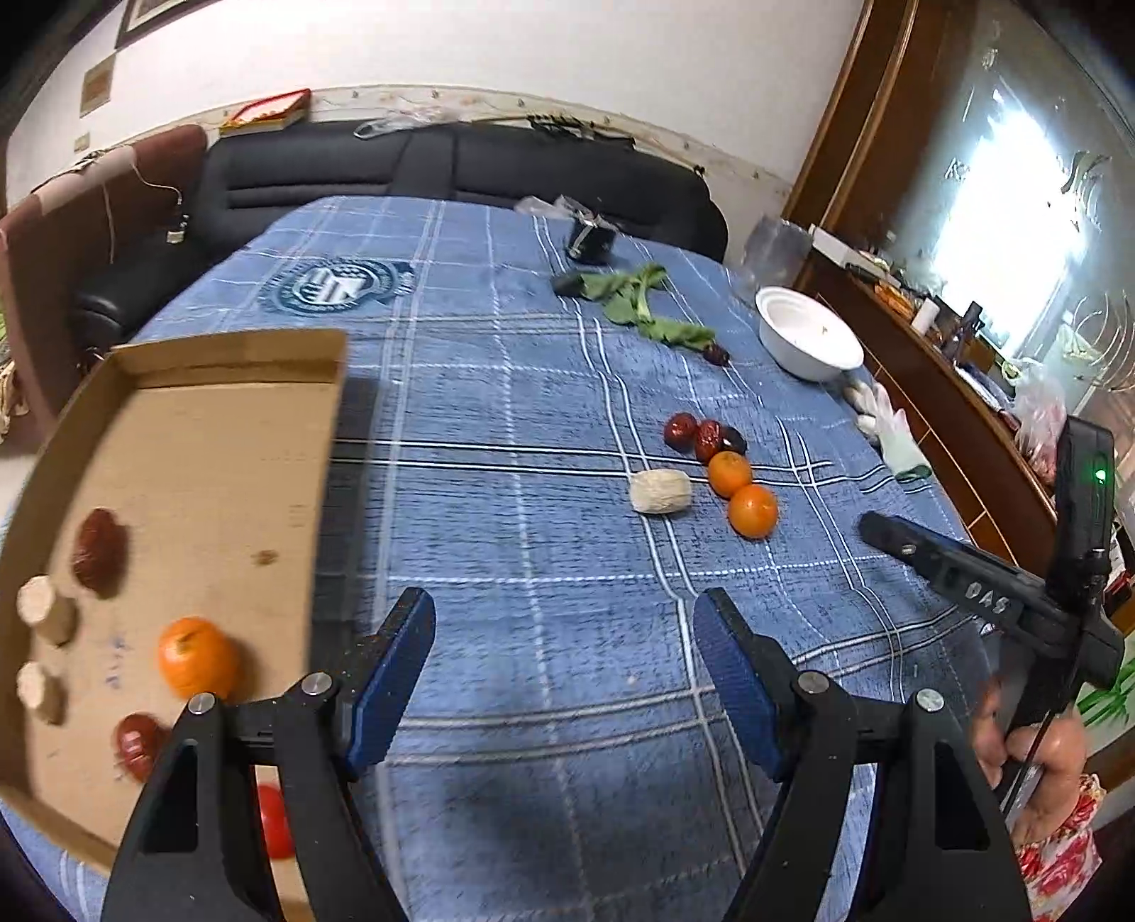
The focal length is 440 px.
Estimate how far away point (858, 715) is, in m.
0.059
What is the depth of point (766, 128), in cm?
109.2
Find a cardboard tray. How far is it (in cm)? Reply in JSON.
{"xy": [203, 440], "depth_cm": 19.5}
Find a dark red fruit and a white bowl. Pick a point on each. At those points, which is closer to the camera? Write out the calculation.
Dark red fruit: at (707, 443), depth: about 28.6 cm
White bowl: at (806, 353), depth: about 39.5 cm
Compare the depths: 28.6 < 39.5
Answer: dark red fruit
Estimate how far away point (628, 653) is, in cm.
18.9
